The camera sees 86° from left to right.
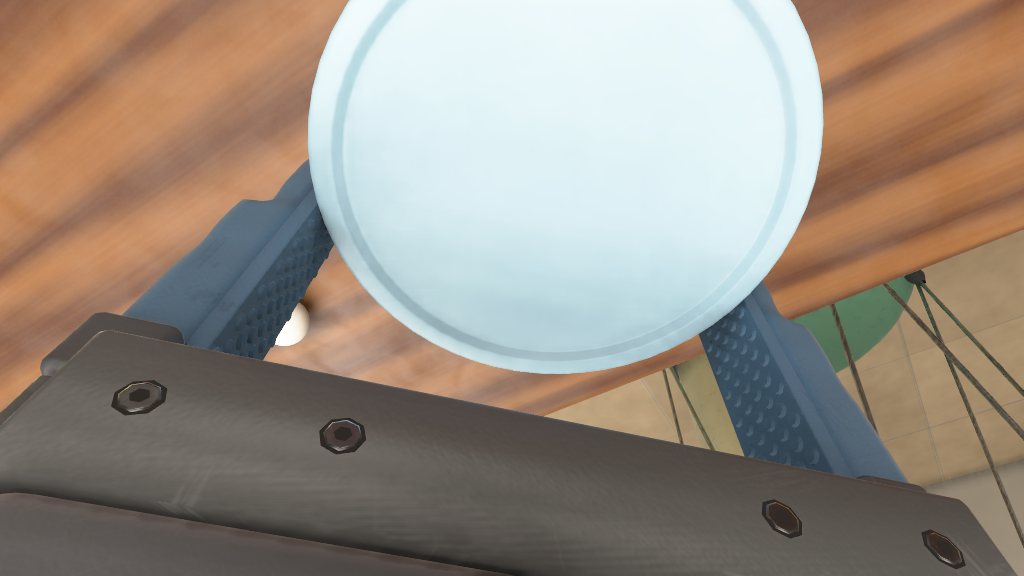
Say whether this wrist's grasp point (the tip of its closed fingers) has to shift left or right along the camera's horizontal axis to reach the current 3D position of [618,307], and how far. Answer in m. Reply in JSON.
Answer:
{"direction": "right", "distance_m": 0.021}

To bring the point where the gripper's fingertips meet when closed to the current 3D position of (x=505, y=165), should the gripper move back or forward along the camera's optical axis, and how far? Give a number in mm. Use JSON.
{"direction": "back", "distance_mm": 38}

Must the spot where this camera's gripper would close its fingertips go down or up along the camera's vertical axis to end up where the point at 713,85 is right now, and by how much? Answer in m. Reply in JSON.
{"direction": "up", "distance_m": 0.024}

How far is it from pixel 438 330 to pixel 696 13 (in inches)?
3.44

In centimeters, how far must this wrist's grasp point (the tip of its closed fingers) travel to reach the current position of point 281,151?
24.8

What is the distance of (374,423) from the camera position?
6.1 cm

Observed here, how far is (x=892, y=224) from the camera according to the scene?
0.35m

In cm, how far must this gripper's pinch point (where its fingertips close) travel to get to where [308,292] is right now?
29.1

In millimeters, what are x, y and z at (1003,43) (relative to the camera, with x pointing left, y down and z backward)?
(-258, -129, -291)

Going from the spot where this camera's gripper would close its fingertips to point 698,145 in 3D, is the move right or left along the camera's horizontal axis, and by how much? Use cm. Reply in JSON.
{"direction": "right", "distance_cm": 3.2}

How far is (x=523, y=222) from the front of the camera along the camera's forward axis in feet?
0.40

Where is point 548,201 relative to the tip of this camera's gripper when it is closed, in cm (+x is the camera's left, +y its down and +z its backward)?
(-0.3, -0.5, 3.4)

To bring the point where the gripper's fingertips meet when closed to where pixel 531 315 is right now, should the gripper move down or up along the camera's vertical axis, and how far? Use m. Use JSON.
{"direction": "down", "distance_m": 0.020}

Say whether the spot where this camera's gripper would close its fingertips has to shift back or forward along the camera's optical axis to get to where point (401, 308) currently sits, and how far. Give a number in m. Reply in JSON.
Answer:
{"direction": "back", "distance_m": 0.018}

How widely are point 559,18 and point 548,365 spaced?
0.08m

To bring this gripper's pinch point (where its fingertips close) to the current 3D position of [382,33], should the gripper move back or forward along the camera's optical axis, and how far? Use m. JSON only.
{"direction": "back", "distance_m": 0.051}

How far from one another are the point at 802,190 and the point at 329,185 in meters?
0.10

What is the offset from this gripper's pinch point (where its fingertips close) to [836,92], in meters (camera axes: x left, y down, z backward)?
(-0.176, -0.095, -0.156)

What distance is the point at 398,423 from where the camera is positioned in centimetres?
6.2

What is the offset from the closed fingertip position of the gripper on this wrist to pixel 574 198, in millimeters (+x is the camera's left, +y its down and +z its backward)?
(-8, -6, 34)
